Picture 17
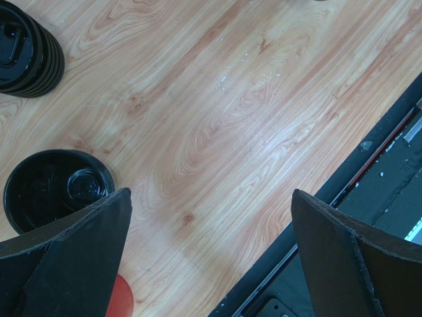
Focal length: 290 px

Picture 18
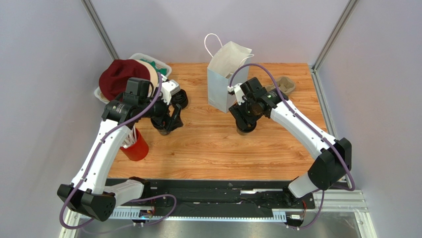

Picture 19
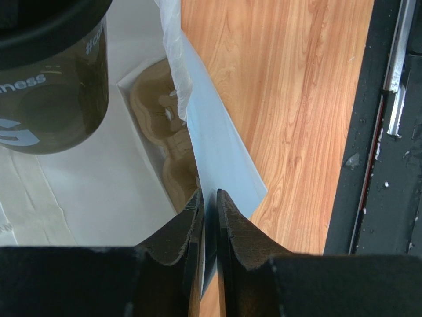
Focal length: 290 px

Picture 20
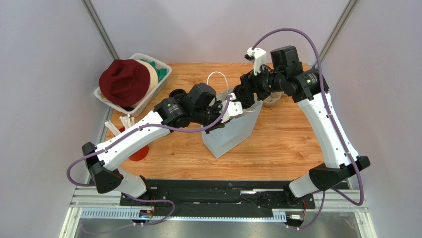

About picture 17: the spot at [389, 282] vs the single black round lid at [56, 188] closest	The spot at [389, 282].
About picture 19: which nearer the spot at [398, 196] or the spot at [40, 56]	The spot at [40, 56].
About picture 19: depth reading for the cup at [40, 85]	0.090 metres.
